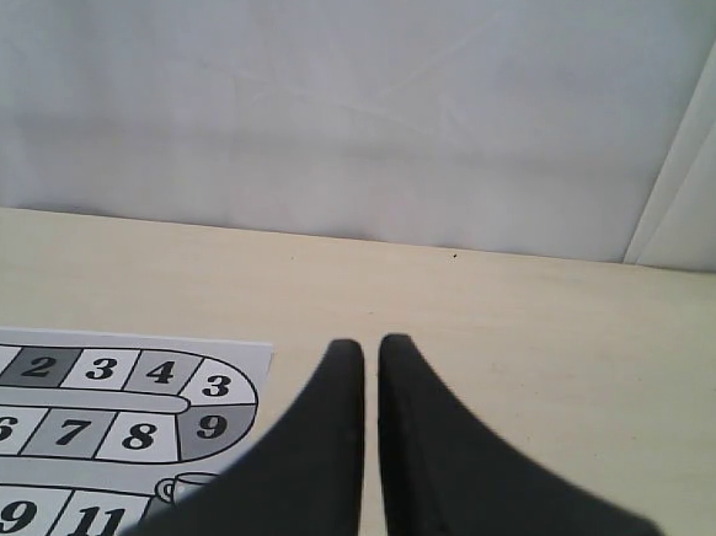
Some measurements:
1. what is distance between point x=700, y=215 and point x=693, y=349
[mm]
I'd say 194 millimeters.
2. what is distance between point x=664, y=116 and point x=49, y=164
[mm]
I'd say 688 millimeters.
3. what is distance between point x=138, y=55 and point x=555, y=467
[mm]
I'd say 560 millimeters.
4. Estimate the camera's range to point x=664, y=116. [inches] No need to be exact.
25 inches or so.
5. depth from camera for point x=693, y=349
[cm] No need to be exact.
Approximately 57 centimeters.
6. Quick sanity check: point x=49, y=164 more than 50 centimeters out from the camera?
yep
